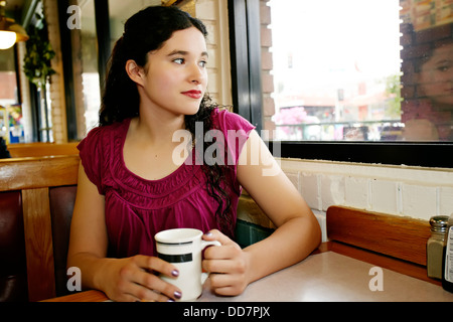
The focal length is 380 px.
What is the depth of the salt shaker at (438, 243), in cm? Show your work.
Edges: (440, 215), (433, 278)
True span ≈ 13.3 cm
Span in the image = sqrt((440 - 433)^2 + (278 - 215)^2) = 63 px
Distance from the camera = focal length * true span / span in the image = 380 * 13.3 / 63 = 80.2 cm
